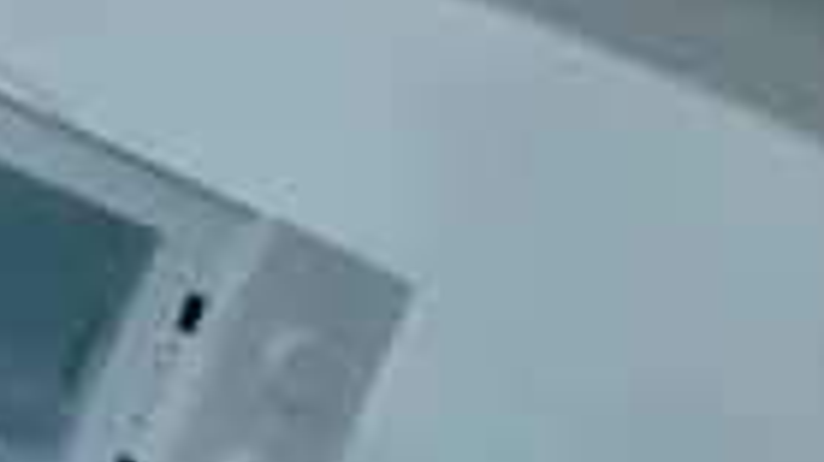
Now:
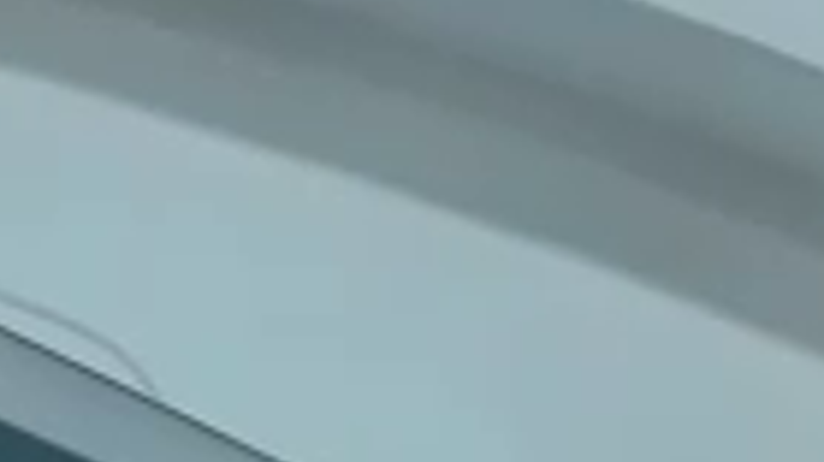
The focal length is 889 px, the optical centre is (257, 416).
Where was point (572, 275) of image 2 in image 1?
[489, 21]
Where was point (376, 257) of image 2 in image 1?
[307, 10]
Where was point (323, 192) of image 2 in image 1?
out of view
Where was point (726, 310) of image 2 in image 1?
[640, 55]
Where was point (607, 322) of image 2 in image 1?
[521, 65]
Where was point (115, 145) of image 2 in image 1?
out of view
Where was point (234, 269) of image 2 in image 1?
[180, 27]
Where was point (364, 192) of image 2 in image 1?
out of view
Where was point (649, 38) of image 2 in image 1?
out of view
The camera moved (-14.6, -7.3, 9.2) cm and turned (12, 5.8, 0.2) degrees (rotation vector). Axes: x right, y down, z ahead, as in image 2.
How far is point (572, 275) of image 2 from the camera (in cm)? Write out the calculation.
Match in image 1: (489, 21)
Lens distortion: too large to triangulate
Depth ≈ 76.2 cm
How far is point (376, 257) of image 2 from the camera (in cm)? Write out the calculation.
Match in image 1: (307, 10)
Lens distortion: too large to triangulate
Depth ≈ 79.2 cm
